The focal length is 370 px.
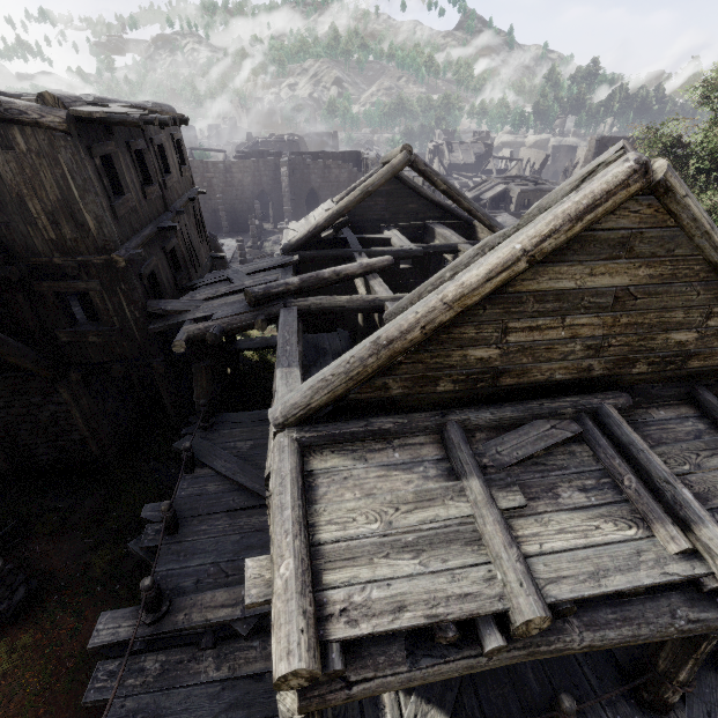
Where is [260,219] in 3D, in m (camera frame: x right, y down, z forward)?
(-10.01, -14.24, 37.76)

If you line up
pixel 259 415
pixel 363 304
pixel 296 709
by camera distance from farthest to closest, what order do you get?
pixel 259 415, pixel 363 304, pixel 296 709

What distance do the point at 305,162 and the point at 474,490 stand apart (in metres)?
41.0

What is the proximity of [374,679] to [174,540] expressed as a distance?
16.6 ft

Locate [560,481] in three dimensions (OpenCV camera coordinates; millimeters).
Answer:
(2464, 1502, 4531)

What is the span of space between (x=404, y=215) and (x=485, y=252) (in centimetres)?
1278

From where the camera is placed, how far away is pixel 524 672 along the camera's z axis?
5.16 meters

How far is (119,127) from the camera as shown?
9.48 metres

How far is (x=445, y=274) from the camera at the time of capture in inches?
250

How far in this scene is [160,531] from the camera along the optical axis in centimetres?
710

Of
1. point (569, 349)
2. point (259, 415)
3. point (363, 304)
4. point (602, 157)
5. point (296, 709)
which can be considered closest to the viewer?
point (296, 709)

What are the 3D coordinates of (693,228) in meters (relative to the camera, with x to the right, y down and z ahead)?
(3.94, -1.54, 4.40)

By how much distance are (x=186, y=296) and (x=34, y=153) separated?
13.6 feet

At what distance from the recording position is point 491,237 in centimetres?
556

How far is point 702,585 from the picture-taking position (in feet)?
12.5

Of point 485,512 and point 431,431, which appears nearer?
point 485,512

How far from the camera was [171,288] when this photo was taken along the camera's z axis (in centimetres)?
1147

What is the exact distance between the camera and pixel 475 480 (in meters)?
4.38

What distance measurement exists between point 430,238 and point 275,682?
16161 mm

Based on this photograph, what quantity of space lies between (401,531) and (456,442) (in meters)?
1.35

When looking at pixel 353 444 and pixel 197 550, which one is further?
pixel 197 550

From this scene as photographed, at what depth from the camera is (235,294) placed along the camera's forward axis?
9.95 m

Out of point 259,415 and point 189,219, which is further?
point 189,219
